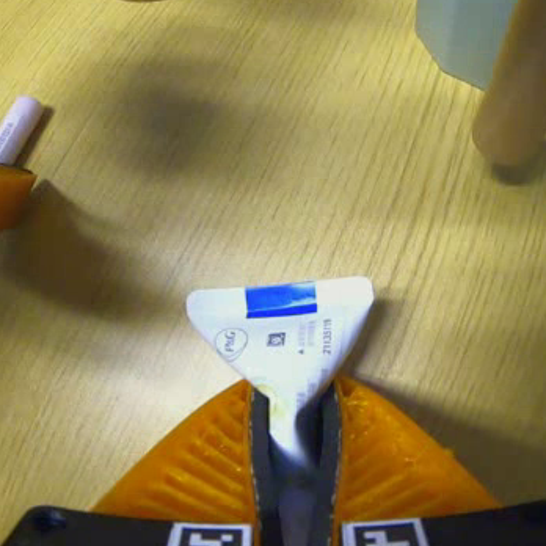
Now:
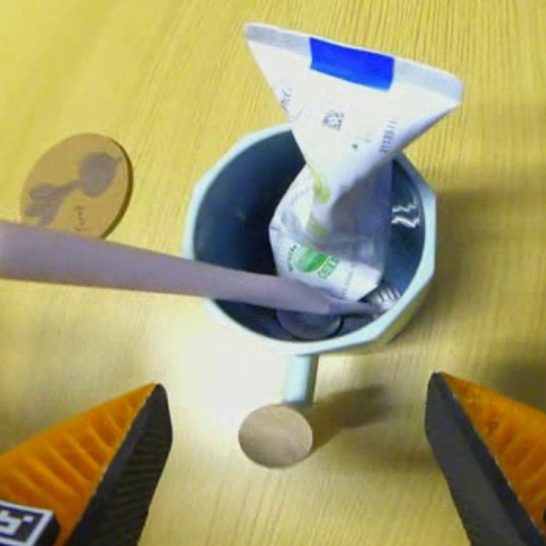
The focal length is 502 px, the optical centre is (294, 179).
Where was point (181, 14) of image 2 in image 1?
out of view
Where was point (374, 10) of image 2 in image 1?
out of view
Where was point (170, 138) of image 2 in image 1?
out of view
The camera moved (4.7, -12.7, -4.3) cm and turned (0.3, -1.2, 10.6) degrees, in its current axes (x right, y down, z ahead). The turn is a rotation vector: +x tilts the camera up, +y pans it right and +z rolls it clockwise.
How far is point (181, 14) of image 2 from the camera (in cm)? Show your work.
Same point in image 1: out of view, so can't triangulate
Estimated depth ≈ 33.3 cm
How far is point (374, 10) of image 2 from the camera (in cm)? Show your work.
Same point in image 1: out of view, so can't triangulate
Estimated depth ≈ 29.5 cm
